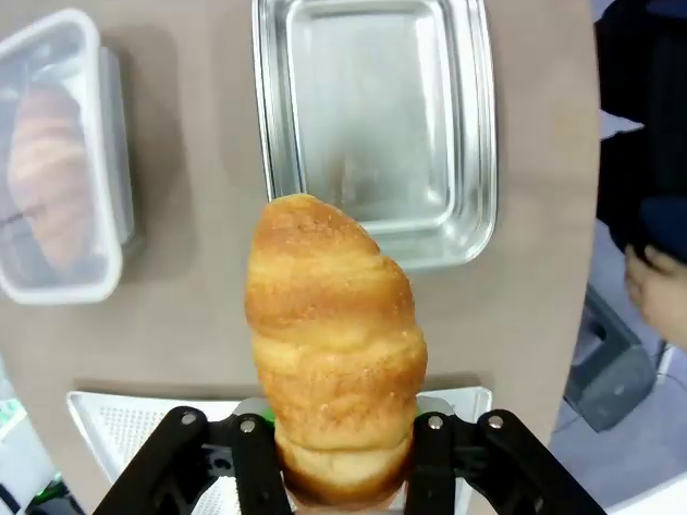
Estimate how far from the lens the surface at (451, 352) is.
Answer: I'd estimate 30.4 cm.
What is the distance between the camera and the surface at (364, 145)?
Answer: Estimated at 25.7 cm.
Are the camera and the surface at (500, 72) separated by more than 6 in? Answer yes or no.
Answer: yes
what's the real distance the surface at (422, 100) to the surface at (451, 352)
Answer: About 19.3 cm.
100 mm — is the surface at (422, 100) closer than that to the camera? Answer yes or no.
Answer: no
